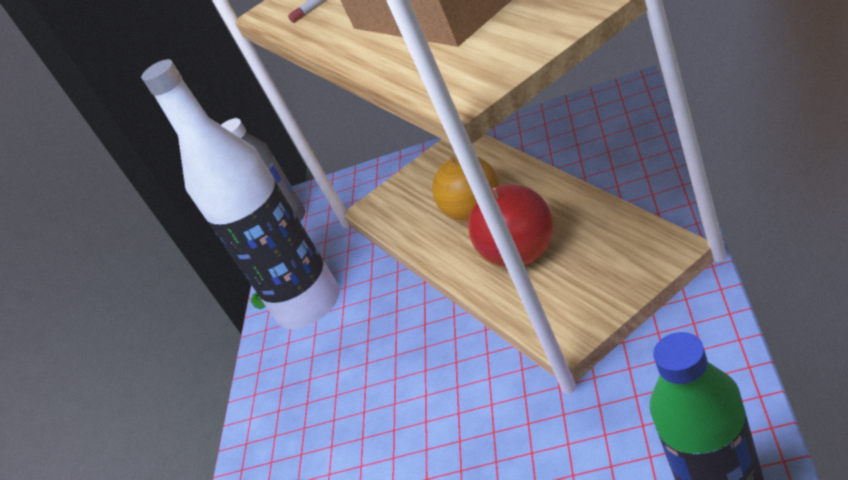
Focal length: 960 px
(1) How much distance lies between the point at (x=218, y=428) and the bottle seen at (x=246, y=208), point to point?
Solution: approximately 1338mm
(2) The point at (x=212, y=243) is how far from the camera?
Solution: approximately 2069mm
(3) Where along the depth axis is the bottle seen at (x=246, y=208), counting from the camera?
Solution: approximately 897mm
